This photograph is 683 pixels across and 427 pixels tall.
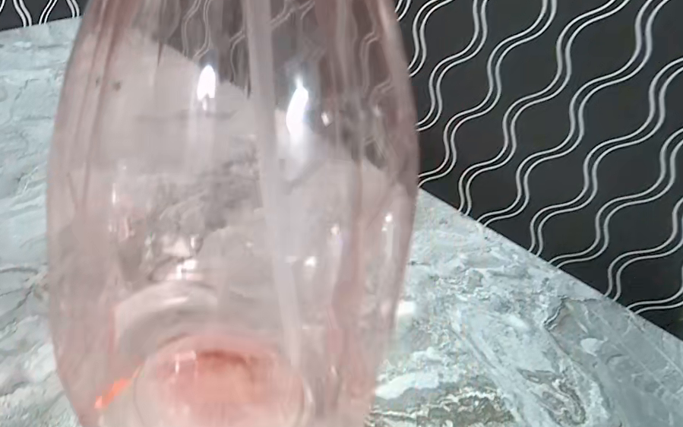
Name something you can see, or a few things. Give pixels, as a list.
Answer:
- bottle (233, 206)

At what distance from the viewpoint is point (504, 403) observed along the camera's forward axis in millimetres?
391

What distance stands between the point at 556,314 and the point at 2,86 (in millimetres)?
519

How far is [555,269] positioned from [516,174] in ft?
0.32

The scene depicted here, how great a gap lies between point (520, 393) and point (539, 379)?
0.100 feet

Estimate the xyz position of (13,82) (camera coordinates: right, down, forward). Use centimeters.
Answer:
(-28.6, -11.0, 39.1)

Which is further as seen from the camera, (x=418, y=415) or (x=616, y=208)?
(x=616, y=208)

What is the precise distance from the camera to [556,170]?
0.60 meters

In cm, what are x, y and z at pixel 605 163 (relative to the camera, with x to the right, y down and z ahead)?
(23.8, -4.4, 58.5)

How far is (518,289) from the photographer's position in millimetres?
521

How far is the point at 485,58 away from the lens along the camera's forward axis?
0.57 m

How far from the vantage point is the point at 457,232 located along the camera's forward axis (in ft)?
1.81

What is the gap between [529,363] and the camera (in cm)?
44.3

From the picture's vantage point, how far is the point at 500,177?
2.019ft

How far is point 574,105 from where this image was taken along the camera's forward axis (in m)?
0.57

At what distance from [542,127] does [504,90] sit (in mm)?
50

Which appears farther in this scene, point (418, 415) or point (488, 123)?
point (488, 123)
